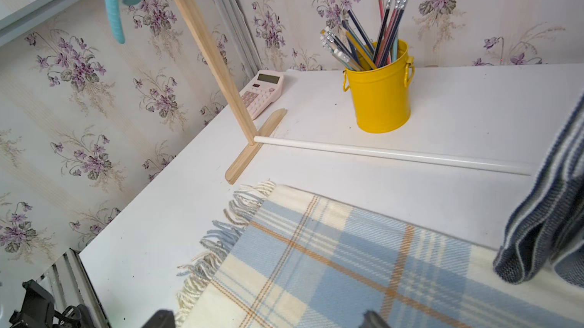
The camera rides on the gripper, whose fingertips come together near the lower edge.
pointing at the yellow bucket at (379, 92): required horizontal and vertical move
A: left 19 cm, then up 2 cm B: right 19 cm, then up 2 cm
-> B
Find the depth of the yellow bucket.
A: 41 cm B: 68 cm
-> A
